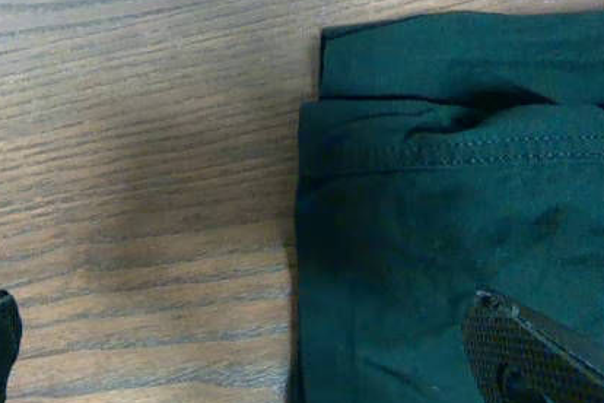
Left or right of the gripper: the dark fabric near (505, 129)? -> Right
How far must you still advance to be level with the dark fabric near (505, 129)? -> 121 mm
